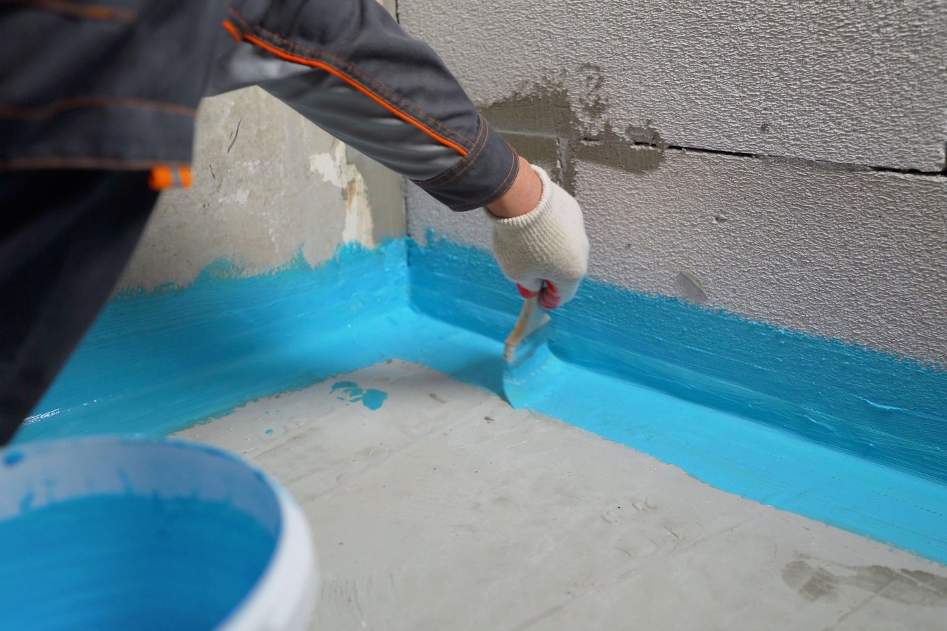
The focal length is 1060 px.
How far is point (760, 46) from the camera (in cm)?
110.4
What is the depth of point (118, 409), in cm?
126.0
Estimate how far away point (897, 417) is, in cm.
112.3
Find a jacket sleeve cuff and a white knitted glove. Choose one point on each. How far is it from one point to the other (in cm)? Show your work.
Jacket sleeve cuff: pixel (476, 173), depth ~ 104.7 cm
White knitted glove: pixel (544, 246), depth ~ 114.2 cm
Gap across the image ~ 9.8 cm
Depth gap = 114.2 - 104.7 = 9.5 cm
Total distance = sqrt(gap across the image**2 + depth gap**2) = sqrt(9.8**2 + 9.5**2) = 13.6 cm
